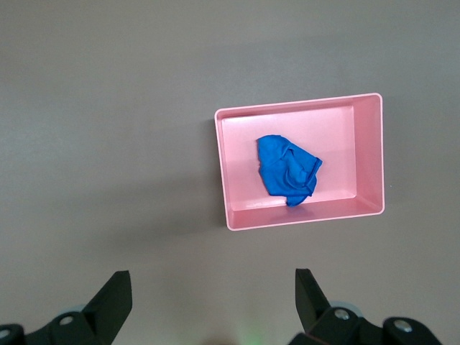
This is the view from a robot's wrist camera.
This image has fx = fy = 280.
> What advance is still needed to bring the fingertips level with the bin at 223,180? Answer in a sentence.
Measured along the approach axis, the fingertips are short of the bin at 223,180 by 39.9 cm.
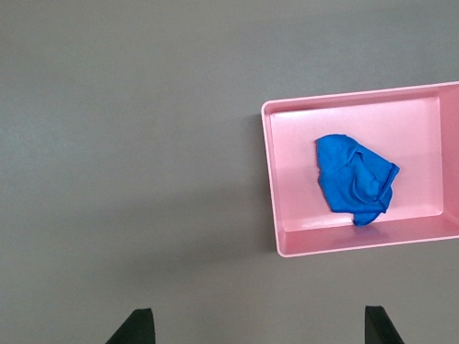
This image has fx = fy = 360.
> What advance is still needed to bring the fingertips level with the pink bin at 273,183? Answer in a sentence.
Measured along the approach axis, the fingertips are short of the pink bin by 42.7 cm.
